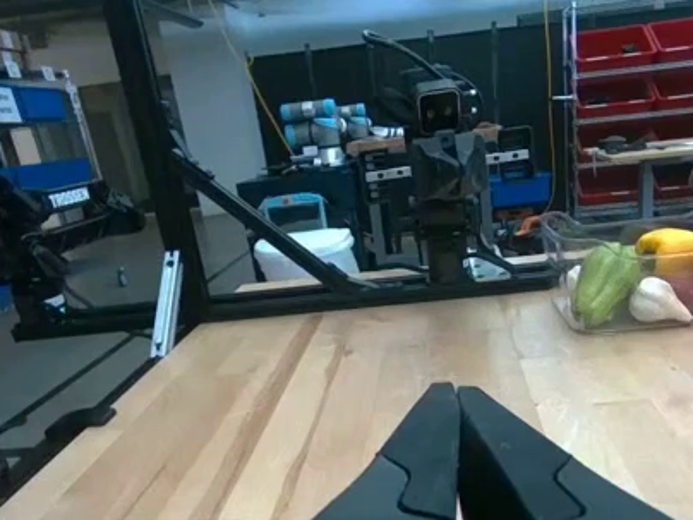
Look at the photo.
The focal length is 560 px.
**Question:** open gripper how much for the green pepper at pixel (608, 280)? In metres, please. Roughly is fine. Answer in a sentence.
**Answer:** The width of the green pepper at pixel (608, 280) is 0.06 m.

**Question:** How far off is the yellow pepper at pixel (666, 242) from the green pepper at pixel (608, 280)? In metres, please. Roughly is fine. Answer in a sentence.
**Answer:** The vector from the green pepper at pixel (608, 280) to the yellow pepper at pixel (666, 242) has a length of 0.11 m.

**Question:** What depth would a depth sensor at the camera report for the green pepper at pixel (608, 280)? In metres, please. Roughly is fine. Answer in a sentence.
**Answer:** The green pepper at pixel (608, 280) sits 0.59 m from the camera.

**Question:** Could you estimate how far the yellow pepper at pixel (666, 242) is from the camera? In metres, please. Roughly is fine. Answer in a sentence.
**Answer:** The z-distance from the camera to the yellow pepper at pixel (666, 242) is 0.65 m.

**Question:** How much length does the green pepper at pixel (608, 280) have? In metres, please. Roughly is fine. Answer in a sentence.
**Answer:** The object referred to as the green pepper at pixel (608, 280) is roughly 0.09 m long.

